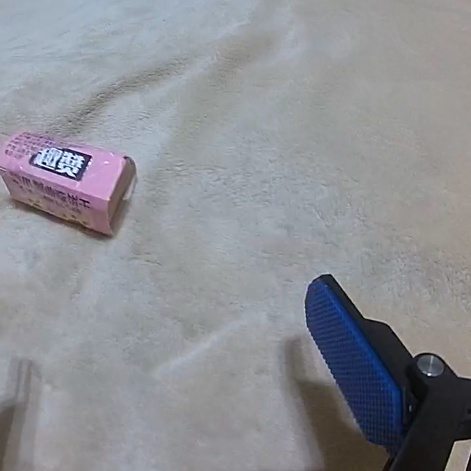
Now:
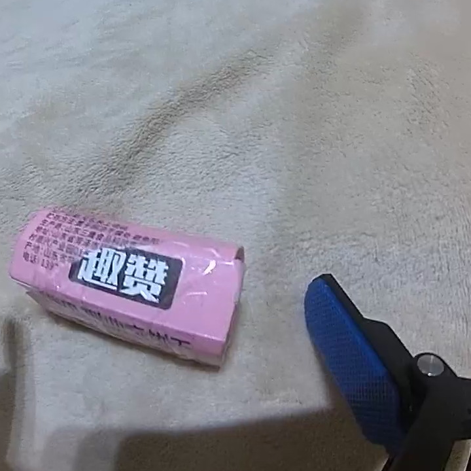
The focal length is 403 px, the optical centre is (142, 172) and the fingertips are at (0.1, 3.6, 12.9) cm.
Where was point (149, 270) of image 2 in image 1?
[73, 160]
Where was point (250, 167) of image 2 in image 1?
[154, 125]
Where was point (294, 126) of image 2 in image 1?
[188, 104]
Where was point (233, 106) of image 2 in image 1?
[154, 90]
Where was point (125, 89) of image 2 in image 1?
[89, 77]
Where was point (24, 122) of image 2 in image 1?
[18, 91]
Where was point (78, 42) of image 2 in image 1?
[66, 46]
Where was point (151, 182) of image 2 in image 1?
[93, 133]
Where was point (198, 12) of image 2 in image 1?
[154, 33]
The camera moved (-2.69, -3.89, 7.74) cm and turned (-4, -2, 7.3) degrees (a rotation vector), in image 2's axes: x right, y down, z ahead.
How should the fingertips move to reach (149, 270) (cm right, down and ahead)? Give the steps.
Same point in image 1: (73, 160)
Lens distortion: small
Corrected for the turn = (73, 160) rotated by (4, 2, -7.3) degrees = (84, 140)
Shift in y = 140 − 270 = -130 px
Pixels from centre = 140 − 172 = -32 px
Depth = (focal length × move down − pixels from centre × move ahead) / shift = (403 × (-3.89) − (-32) × 7.74) / (-130) = (-1567.67 − (-247.68)) / (-130) = -1319.99 / (-130) = 10.2 cm
Right of the camera = (x − centre x) × depth / focal length = (149 − 142) × 10.2 / 403 = 0.2 cm
Down from the camera = (y − centre y) × depth / focal length = (270 − 172) × 10.2 / 403 = 2.5 cm
Offset = (right, down, depth) − fingertips = (0.2, 2.5, 10.2) − (0.1, 3.6, 12.9) = (0.1, -1.1, -2.7) cm
Is that point where the fingertips would close? maybe
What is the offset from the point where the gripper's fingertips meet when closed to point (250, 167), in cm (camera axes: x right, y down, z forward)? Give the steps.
Same point in image 1: (154, 125)
Lens distortion: small
Corrected for the turn = (154, 125) rotated by (4, 2, -7.3) degrees = (160, 94)
Shift in x = 160 − 250 = -90 px
Pixels from centre = 160 − 142 = 18 px
Depth = (focal length × move right − pixels from centre × move ahead) / shift = (403 × (-2.69) − 18 × 7.74) / (-90) = (-1084.07 − 139.32) / (-90) = -1223.39 / (-90) = 13.6 cm
Right of the camera = (x − centre x) × depth / focal length = (250 − 142) × 13.6 / 403 = 3.6 cm
Down from the camera = (y − centre y) × depth / focal length = (167 − 172) × 13.6 / 403 = -0.2 cm
Offset = (right, down, depth) − fingertips = (3.6, -0.2, 13.6) − (0.1, 3.6, 12.9) = (3.5, -3.8, 0.7) cm
Is that point where the fingertips would close? no
